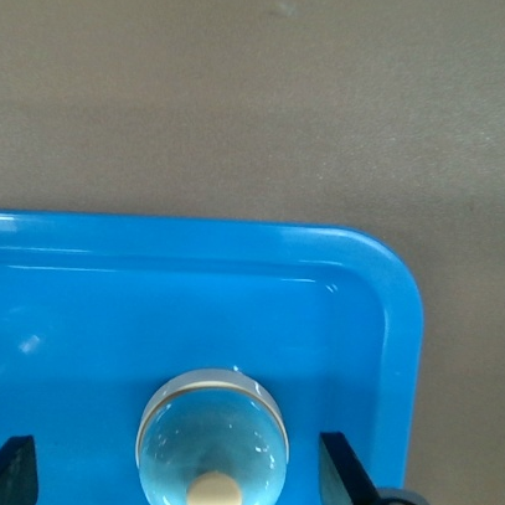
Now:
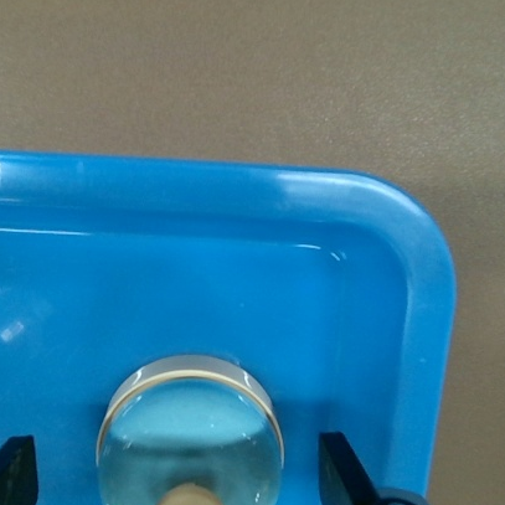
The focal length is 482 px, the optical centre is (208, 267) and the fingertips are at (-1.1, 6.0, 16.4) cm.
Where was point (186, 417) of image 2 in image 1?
[209, 419]
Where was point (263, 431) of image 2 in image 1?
[271, 430]
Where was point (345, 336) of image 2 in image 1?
[336, 352]
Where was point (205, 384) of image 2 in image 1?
[223, 392]
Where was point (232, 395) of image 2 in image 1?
[246, 401]
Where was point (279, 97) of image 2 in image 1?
[281, 161]
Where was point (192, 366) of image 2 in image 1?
[213, 378]
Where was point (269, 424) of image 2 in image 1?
[276, 424]
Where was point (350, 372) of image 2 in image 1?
[341, 382]
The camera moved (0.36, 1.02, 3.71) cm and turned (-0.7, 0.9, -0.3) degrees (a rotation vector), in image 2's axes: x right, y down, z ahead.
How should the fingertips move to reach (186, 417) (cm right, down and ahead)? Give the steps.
Same point in image 1: (209, 419)
Lens distortion: small
With the camera's turn undone = (209, 419) rotated by (0.7, -0.9, 0.3) degrees = (201, 413)
Parallax in x = 201 − 186 = 15 px
Pixels from centre = 201 − 208 = -7 px
Depth = (focal length × move right − pixels from centre × move ahead) ÷ parallax = (482 × 0.36 − (-7) × 3.71) ÷ 15 = (173.52 − (-25.97)) ÷ 15 = 199.49 ÷ 15 = 13.3 cm
Right of the camera = (x − centre x) × depth ÷ focal length = (186 − 208) × 13.3 ÷ 482 = -0.6 cm
Down from the camera = (y − centre y) × depth ÷ focal length = (417 − 267) × 13.3 ÷ 482 = 4.1 cm
Offset = (right, down, depth) − fingertips = (-0.6, 4.1, 13.3) − (-1.1, 6.0, 16.4) = (0.5, -1.9, -3.1) cm
Between the fingers? no
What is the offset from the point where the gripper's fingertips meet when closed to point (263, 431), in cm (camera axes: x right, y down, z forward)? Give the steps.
Same point in image 1: (271, 430)
Lens distortion: small
With the camera's turn undone = (271, 430) rotated by (0.7, -0.9, 0.3) degrees = (262, 423)
Parallax in y = 423 − 431 = -8 px, too small to triangulate
Depth by eye ≈ 14.5 cm
Right of the camera = (x − centre x) × depth ÷ focal length = (263 − 208) × 14.5 ÷ 482 = 1.7 cm
Down from the camera = (y − centre y) × depth ÷ focal length = (431 − 267) × 14.5 ÷ 482 = 4.9 cm
Offset = (right, down, depth) − fingertips = (1.7, 4.9, 14.5) − (-1.1, 6.0, 16.4) = (2.8, -1.1, -1.9) cm
Between the fingers? maybe
